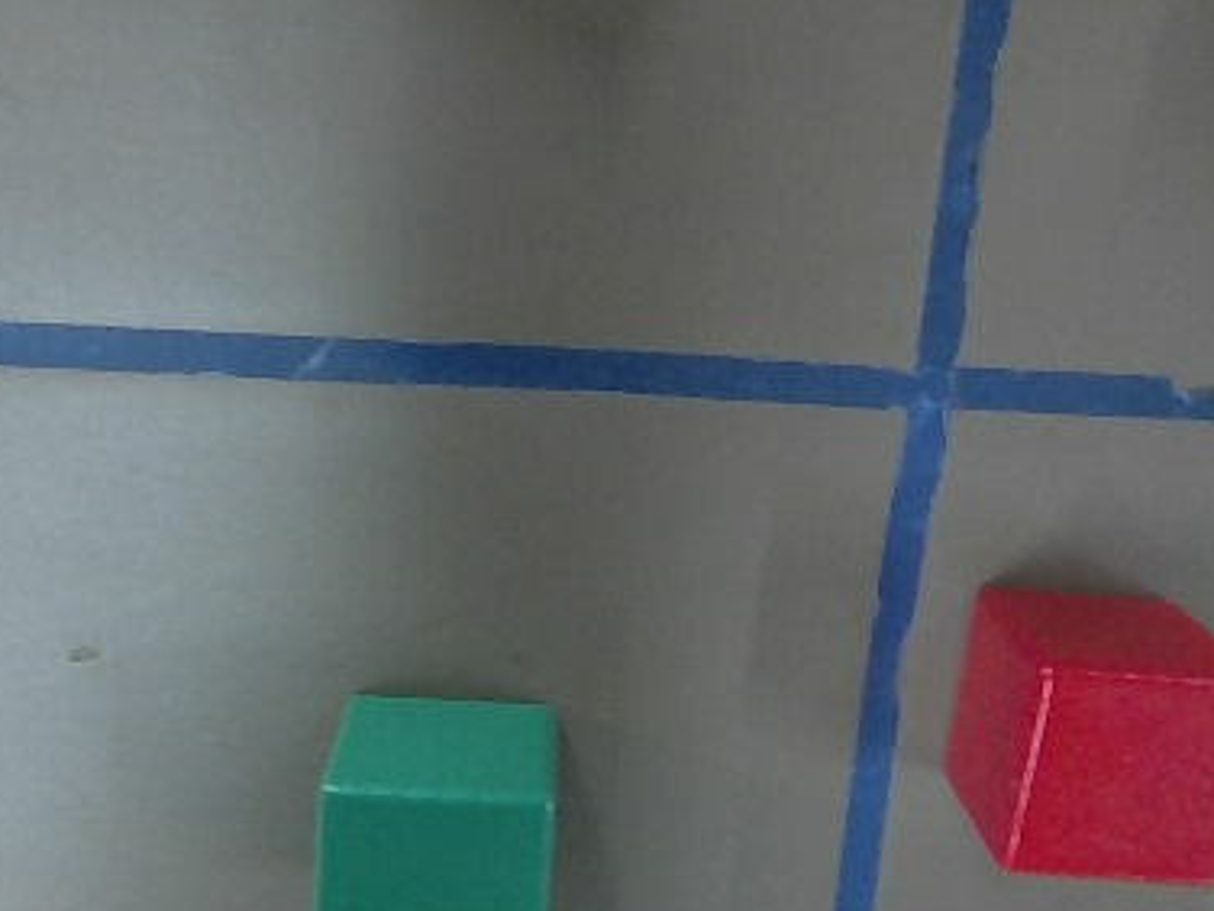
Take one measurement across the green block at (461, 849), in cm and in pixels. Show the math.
Actual size ≈ 4.8 cm
Endpoints: (321, 841), (553, 855)
Apparent size = sqrt((553 - 321)^2 + (855 - 841)^2) = 232 px
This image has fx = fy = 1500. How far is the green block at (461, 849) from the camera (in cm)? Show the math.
Distance from the camera = focal length * actual size / apparent size = 1500 * 4.8 / 232 = 31.0 cm
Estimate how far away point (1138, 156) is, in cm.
32.5
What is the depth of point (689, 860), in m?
0.371
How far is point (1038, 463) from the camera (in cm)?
34.4
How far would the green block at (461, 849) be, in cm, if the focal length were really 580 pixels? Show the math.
Distance from the camera = focal length * actual size / apparent size = 580 * 4.8 / 232 = 12.0 cm
